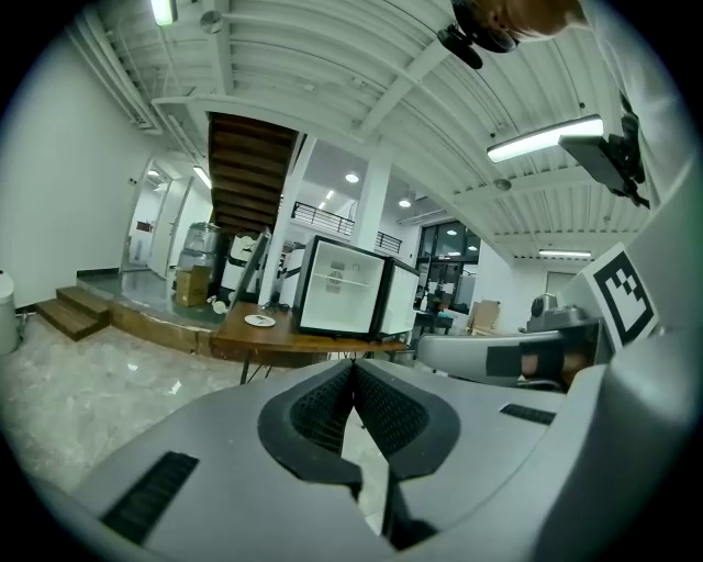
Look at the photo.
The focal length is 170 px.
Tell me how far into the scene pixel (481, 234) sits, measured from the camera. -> 348.6 cm, roughly.
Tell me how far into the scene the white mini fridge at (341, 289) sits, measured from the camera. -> 118.0 cm, roughly.
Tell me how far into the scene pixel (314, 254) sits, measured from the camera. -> 86.3 cm, roughly.
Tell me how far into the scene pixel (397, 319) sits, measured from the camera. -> 110.3 cm, roughly.
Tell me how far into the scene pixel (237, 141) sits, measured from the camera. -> 185.9 cm, roughly.
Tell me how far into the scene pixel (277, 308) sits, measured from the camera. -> 122.5 cm, roughly.
